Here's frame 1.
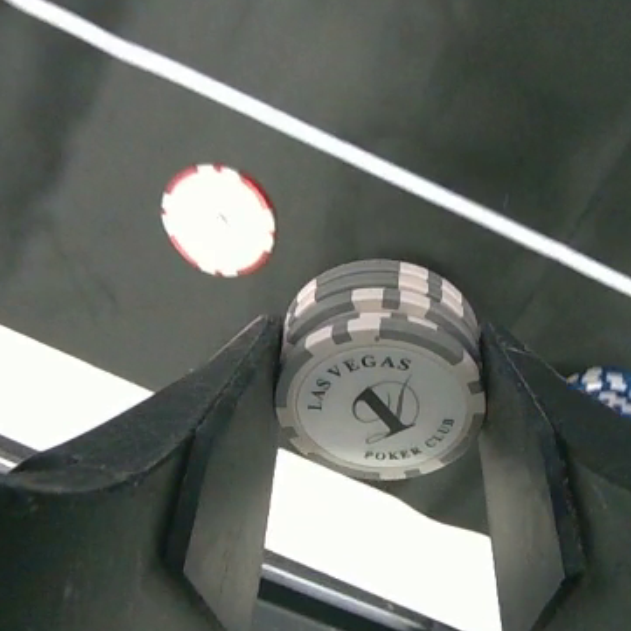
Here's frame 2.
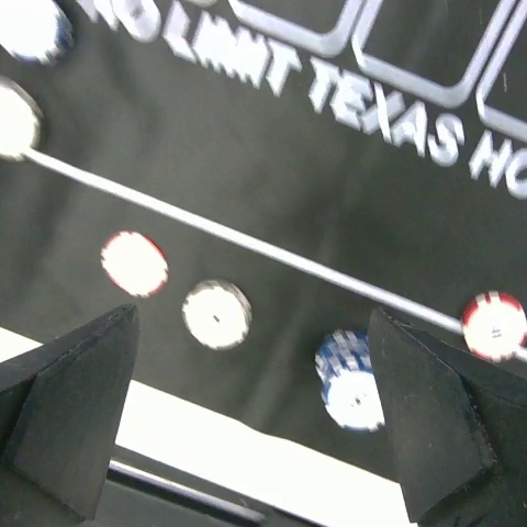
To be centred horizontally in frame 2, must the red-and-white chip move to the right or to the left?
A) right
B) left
B)
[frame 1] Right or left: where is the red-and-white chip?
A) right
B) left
B)
